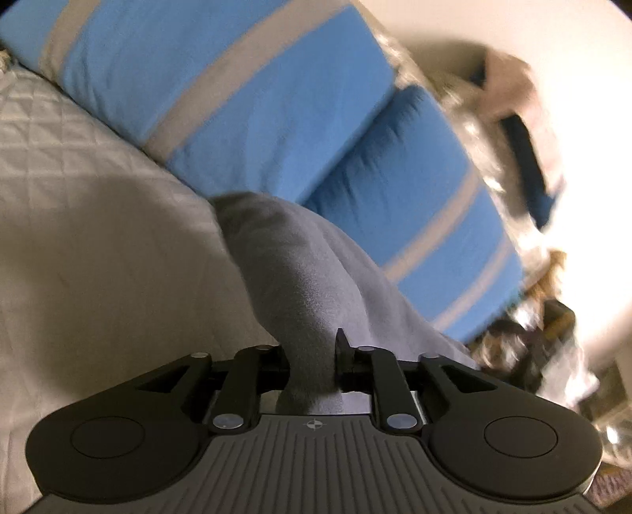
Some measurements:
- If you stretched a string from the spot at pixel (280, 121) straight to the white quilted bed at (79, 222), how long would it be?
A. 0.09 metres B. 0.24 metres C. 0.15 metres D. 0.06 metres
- B
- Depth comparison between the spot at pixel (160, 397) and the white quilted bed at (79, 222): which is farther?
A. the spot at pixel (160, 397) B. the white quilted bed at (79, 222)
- B
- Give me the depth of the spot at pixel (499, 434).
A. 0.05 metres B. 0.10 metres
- A
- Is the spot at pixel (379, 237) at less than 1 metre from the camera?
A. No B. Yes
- B
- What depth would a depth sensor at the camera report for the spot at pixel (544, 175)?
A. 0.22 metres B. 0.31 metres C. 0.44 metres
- C
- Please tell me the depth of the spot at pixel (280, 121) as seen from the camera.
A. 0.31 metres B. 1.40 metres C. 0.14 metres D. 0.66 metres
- A
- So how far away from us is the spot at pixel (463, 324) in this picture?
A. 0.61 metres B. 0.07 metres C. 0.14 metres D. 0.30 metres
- A
